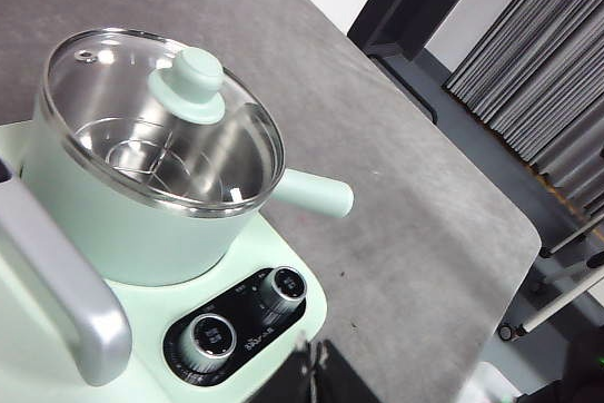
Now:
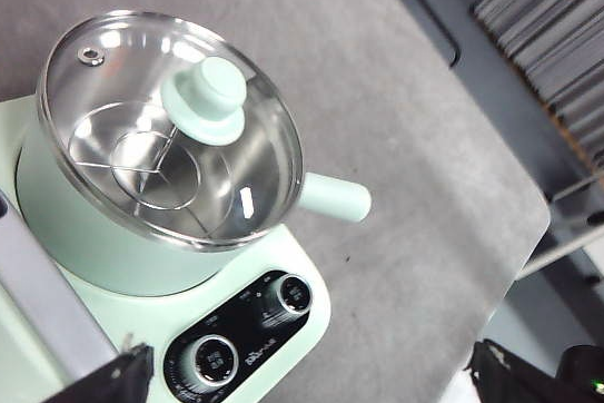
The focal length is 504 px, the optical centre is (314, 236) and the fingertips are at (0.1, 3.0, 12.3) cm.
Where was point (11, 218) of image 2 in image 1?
[16, 183]
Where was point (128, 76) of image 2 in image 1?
[121, 94]
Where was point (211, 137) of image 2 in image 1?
[196, 117]
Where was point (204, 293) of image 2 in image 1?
[201, 285]
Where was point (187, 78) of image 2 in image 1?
[170, 69]
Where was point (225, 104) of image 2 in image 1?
[204, 82]
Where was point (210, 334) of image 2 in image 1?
[208, 313]
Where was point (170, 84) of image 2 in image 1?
[156, 76]
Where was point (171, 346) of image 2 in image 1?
[171, 329]
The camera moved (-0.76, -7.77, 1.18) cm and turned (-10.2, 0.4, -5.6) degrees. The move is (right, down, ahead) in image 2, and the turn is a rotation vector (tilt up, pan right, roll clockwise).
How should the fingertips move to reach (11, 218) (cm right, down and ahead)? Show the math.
Same point in image 1: (16, 183)
Lens distortion: small
Corrected for the turn = (16, 183) rotated by (10.2, -0.4, 5.6) degrees = (10, 58)
Shift in y = 58 − 218 = -160 px
Pixels from centre = 58 − 236 = -178 px
Depth = (focal length × move down − pixels from centre × move ahead) ÷ shift = (504 × (-7.77) − (-178) × 1.18) ÷ (-160) = (-3916.08 − (-210.04)) ÷ (-160) = -3706.04 ÷ (-160) = 23.2 cm
Right of the camera ≈ -13.8 cm
Down from the camera ≈ -0.8 cm
Offset = (right, down, depth) − fingertips = (-13.8, -0.8, 23.2) − (0.1, 3.0, 12.3) = (-13.9, -3.8, 10.9) cm
Would closing now pinch that exact spot? no
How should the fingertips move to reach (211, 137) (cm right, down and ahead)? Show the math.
Same point in image 1: (196, 117)
Lens distortion: small
Corrected for the turn = (196, 117) rotated by (10.2, -0.4, 5.6) degrees = (202, 5)
Shift in y = 5 − 137 = -132 px
Pixels from centre = 5 − 236 = -231 px
Depth = (focal length × move down − pixels from centre × move ahead) ÷ shift = (504 × (-7.77) − (-231) × 1.18) ÷ (-132) = (-3916.08 − (-272.58)) ÷ (-132) = -3643.5 ÷ (-132) = 27.6 cm
Right of the camera = (x − centre x) × depth ÷ focal length = (211 − 314) × 27.6 ÷ 504 = -5.6 cm
Down from the camera = (y − centre y) × depth ÷ focal length = (137 − 236) × 27.6 ÷ 504 = -5.4 cm
Offset = (right, down, depth) − fingertips = (-5.6, -5.4, 27.6) − (0.1, 3.0, 12.3) = (-5.7, -8.4, 15.3) cm
Would closing now pinch that exact spot? no
